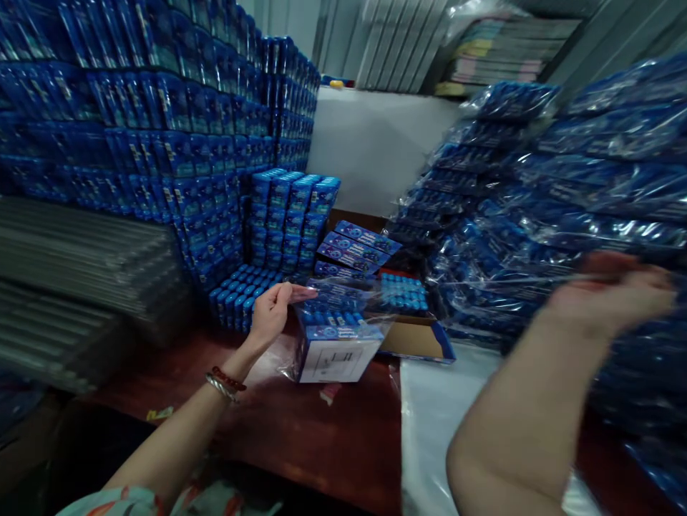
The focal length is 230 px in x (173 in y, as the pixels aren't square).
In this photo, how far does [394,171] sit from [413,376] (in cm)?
81.6

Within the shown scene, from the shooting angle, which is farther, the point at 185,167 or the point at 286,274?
the point at 286,274

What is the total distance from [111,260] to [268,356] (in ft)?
1.279

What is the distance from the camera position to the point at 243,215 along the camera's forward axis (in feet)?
1.551

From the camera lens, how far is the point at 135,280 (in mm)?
274

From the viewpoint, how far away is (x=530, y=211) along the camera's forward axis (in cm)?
49.2

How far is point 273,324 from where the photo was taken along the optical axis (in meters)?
0.295

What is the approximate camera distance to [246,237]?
1.703 feet

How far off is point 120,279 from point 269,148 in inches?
18.86

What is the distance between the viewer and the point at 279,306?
312 millimetres

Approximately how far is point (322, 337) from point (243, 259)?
1.089 feet

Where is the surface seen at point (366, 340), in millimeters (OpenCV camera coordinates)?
(34, 179, 388)

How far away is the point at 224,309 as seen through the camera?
0.436 metres

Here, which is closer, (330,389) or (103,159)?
(103,159)

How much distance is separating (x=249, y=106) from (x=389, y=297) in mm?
642

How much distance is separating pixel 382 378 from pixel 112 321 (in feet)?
1.733

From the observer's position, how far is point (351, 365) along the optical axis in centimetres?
42.3

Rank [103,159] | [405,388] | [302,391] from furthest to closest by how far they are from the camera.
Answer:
[405,388] > [302,391] > [103,159]

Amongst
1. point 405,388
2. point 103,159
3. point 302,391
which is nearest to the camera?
point 103,159

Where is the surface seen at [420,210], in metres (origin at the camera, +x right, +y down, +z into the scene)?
(0.231, -0.199, 0.788)

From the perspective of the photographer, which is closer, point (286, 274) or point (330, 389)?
point (330, 389)

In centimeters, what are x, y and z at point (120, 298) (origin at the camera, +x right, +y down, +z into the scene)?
(-32.7, 8.2, 26.7)

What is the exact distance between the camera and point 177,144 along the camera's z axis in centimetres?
24.2
